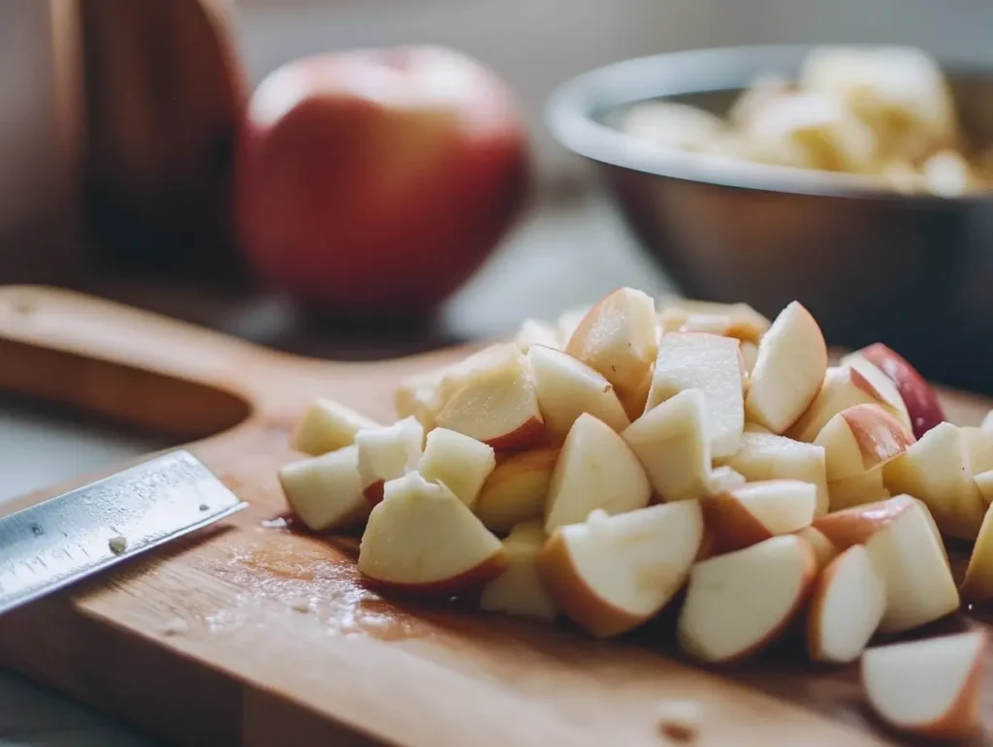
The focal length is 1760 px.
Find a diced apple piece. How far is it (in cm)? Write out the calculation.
Location: (622, 565)
Endpoints: (552, 596), (701, 527)
Size in the image = √((701 - 552)² + (596 - 527)²) = 164 px
Real size ≈ 2.8 cm
Distance from the camera = focal length · real size / size in the image = 1760 · 2.8 / 164 = 30.0 cm
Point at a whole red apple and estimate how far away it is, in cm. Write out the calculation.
Location: (378, 177)
Endpoints: (240, 235), (520, 118)
Size in the image = √((520 - 240)² + (235 - 118)²) = 303 px
Real size ≈ 8.1 cm
Distance from the camera = focal length · real size / size in the image = 1760 · 8.1 / 303 = 47.0 cm
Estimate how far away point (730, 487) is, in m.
0.311
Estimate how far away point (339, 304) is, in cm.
47.7
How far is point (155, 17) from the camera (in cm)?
48.8
